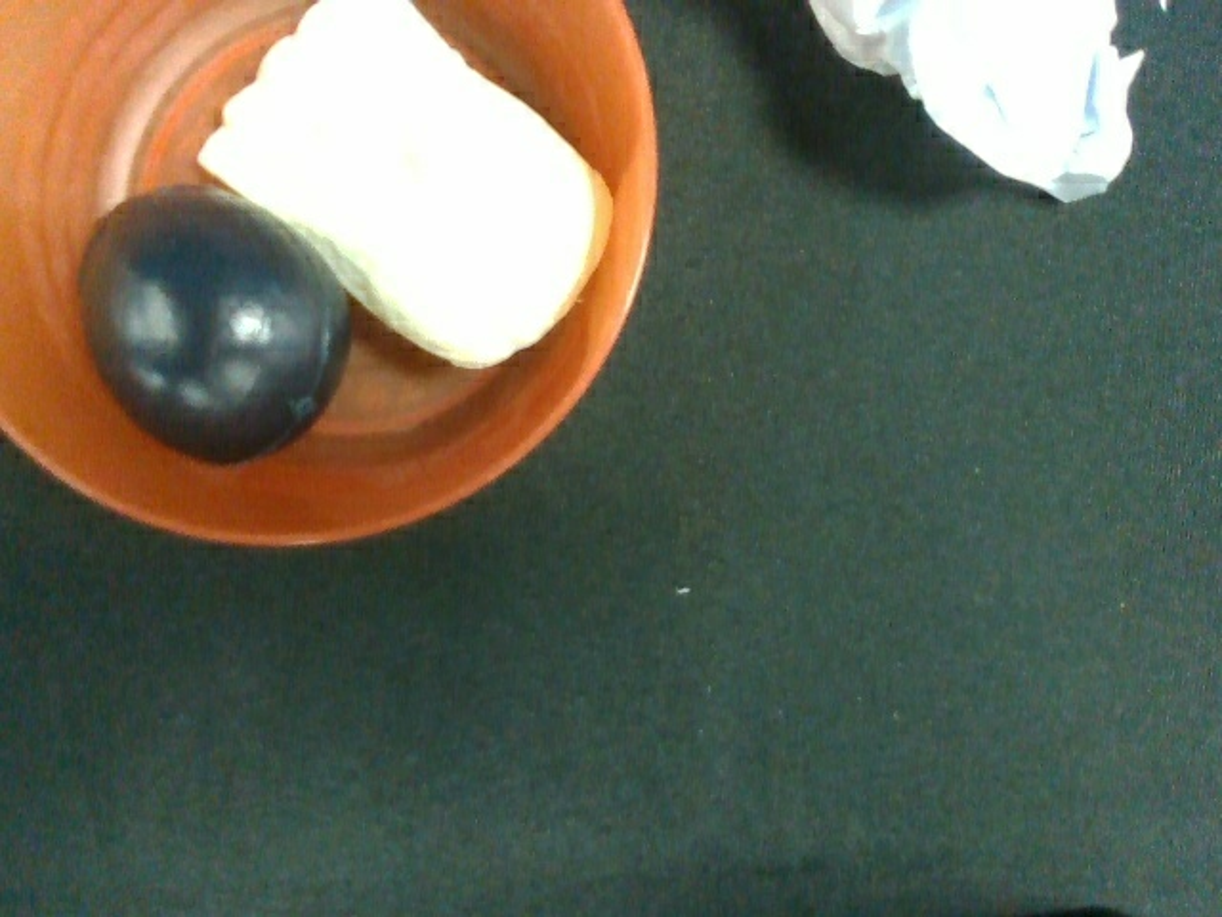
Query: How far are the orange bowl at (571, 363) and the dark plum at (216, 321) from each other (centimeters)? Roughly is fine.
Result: 6
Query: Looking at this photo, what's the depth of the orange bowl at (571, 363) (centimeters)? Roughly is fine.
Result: 19
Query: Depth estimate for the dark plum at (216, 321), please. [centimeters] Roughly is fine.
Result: 19
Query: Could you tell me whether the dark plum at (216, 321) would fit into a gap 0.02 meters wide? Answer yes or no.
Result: No.
